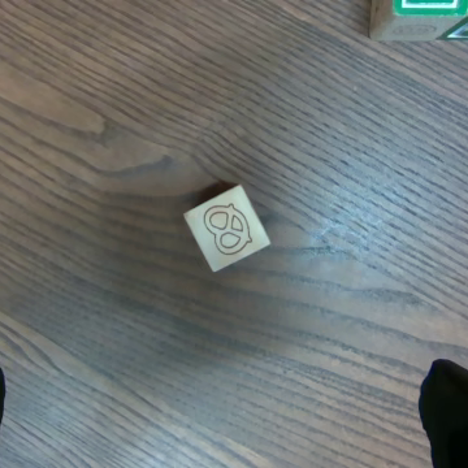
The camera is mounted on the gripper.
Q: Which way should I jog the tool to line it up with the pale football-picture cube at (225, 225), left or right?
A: Right, I think.
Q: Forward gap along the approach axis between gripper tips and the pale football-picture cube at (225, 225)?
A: Around 10.2 centimeters to go.
